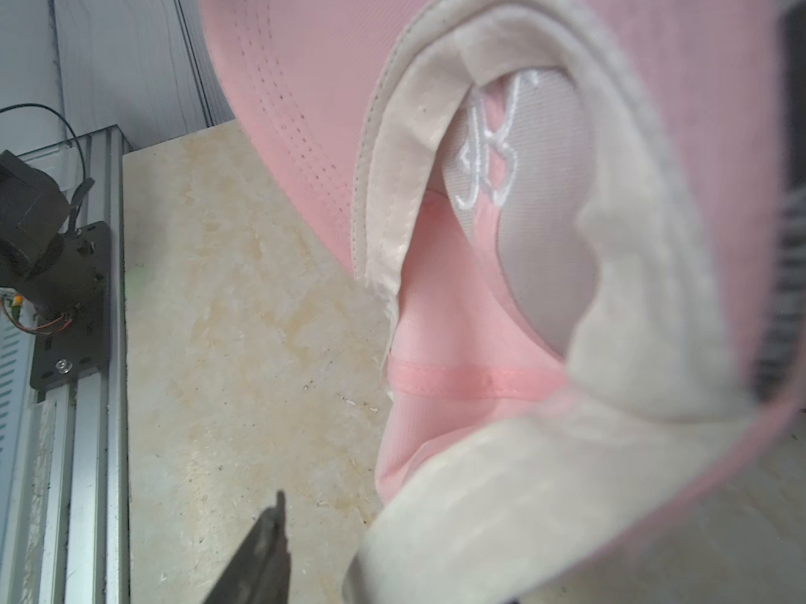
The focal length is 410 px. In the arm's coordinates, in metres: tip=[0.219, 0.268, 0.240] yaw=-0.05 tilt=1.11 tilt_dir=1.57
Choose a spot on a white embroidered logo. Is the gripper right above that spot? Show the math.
White embroidered logo: at (486, 158)
Where the gripper would land: (394, 580)
Error right in the image: about 0.035 m
Error up in the image: about 0.072 m
Image right, in the arm's axes = (cos(yaw), sin(yaw)) = (cos(-0.05), sin(-0.05)) = (0.999, -0.050)
Image up, in the arm's axes = (-sin(yaw), cos(yaw)) = (0.050, 0.999)
Move = error right * image right + error up * image up = 0.035 * (0.999, -0.050) + 0.072 * (0.050, 0.999) = (0.039, 0.070) m
New position = tip + move = (0.219, 0.268) + (0.039, 0.070) = (0.258, 0.338) m
Length of the move = sqrt(0.039^2 + 0.070^2) = 0.080 m
Lined up (within 0.02 m)? 0.080 >= 0.02, so no
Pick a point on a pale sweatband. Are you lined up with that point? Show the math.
Pale sweatband: at (422, 158)
Where the gripper would land: (394, 580)
Error right in the image: about 0.021 m
Error up in the image: about 0.089 m
Image right, in the arm's axes = (cos(yaw), sin(yaw)) = (cos(-0.05), sin(-0.05)) = (0.999, -0.050)
Image up, in the arm's axes = (-sin(yaw), cos(yaw)) = (0.050, 0.999)
Move = error right * image right + error up * image up = 0.021 * (0.999, -0.050) + 0.089 * (0.050, 0.999) = (0.025, 0.088) m
New position = tip + move = (0.219, 0.268) + (0.025, 0.088) = (0.244, 0.356) m
Length of the move = sqrt(0.025^2 + 0.088^2) = 0.091 m
Lined up (within 0.02 m)? 0.091 >= 0.02, so no
